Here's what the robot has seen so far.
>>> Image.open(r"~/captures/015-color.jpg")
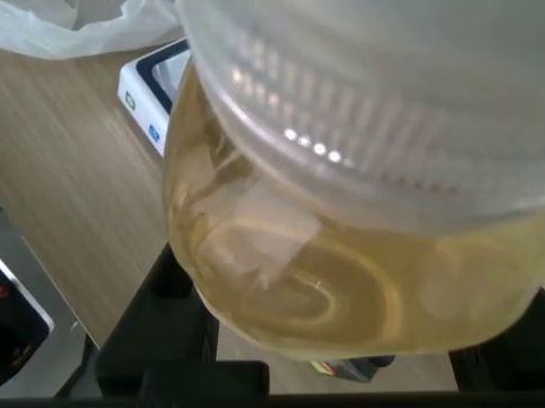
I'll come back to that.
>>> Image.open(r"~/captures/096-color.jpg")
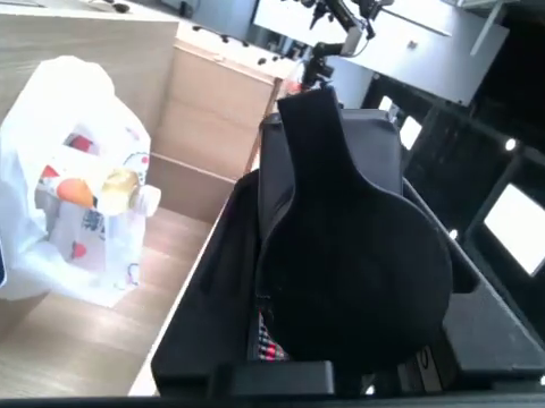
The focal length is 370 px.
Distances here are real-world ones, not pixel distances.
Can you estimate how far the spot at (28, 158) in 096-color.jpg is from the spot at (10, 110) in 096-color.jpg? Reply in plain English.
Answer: I'd say 64 mm.
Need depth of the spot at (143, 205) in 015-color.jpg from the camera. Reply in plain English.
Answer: 403 mm.
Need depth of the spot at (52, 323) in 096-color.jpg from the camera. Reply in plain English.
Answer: Somewhere near 618 mm.
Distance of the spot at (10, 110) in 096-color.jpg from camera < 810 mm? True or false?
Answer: True
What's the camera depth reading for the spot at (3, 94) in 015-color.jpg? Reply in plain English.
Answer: 386 mm from the camera.
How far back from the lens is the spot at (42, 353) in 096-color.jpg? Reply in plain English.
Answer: The depth is 568 mm.
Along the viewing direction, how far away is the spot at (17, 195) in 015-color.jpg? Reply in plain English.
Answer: Maybe 363 mm.
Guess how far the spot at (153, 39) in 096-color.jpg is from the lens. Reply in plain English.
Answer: Looks like 718 mm.
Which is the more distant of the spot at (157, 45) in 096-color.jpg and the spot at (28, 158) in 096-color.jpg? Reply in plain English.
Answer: That's the spot at (157, 45) in 096-color.jpg.
